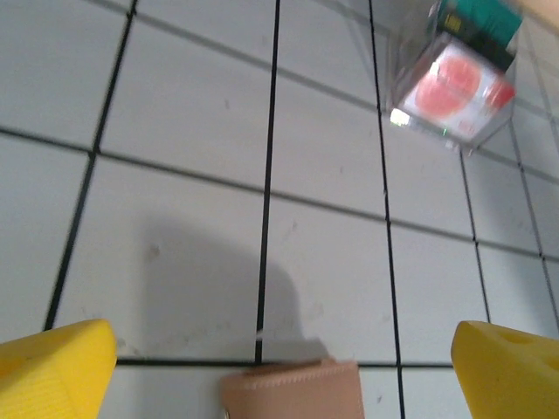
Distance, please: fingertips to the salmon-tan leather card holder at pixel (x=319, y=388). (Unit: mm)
98 millimeters

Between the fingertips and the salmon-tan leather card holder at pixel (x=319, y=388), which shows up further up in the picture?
the fingertips

